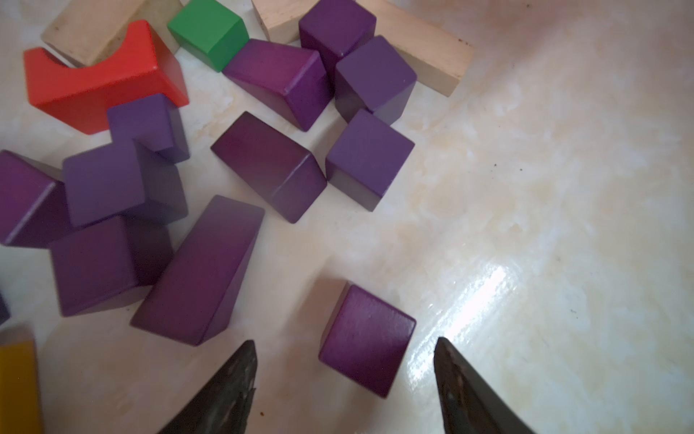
Work out how far the gripper fingertips are from the lone brick. Give it in mm.
Answer:
Approximately 10 mm.
